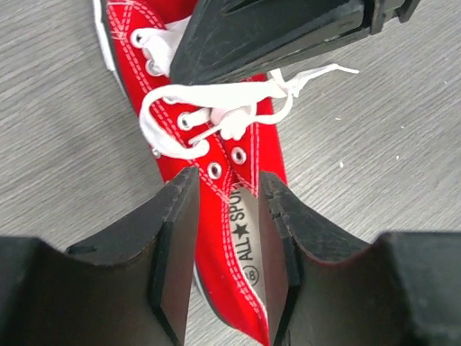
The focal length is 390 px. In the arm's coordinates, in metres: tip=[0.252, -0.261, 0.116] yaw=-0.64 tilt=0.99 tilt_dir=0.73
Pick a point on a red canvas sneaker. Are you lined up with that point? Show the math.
Red canvas sneaker: at (206, 124)
Going straight down, the gripper lands at: (181, 173)
Error right in the image ≈ 0.004 m
Error up in the image ≈ 0.026 m
Image right, in the arm's axes = (cos(yaw), sin(yaw)) = (cos(-0.64), sin(-0.64)) = (0.802, -0.597)
Image up, in the arm's axes = (-sin(yaw), cos(yaw)) = (0.597, 0.802)
Move = error right · image right + error up · image up = 0.004 · (0.802, -0.597) + 0.026 · (0.597, 0.802) = (0.019, 0.018) m
Target = tip + move = (0.252, -0.261) + (0.019, 0.018) = (0.271, -0.243) m
Distance to move = √(0.019² + 0.018²) = 0.026 m
Lined up (within 0.02 m)? 0.026 ≥ 0.02, so no
